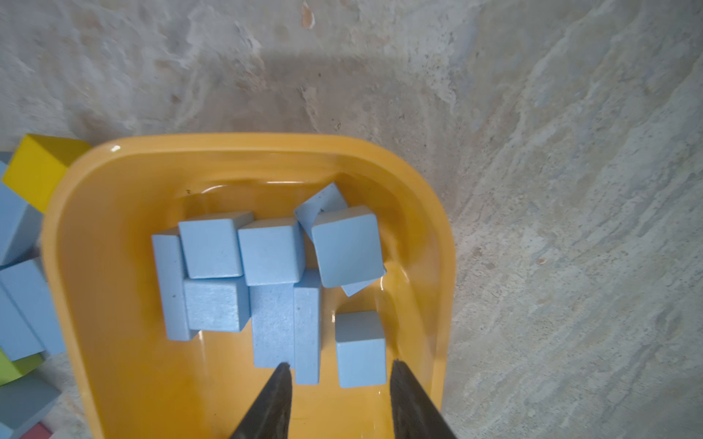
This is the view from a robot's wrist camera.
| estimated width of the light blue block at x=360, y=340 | 28 millimetres |
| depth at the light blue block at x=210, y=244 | 131 millimetres |
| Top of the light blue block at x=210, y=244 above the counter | 34 millimetres |
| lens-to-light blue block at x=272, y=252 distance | 131 millimetres |
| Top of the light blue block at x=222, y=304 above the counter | 34 millimetres |
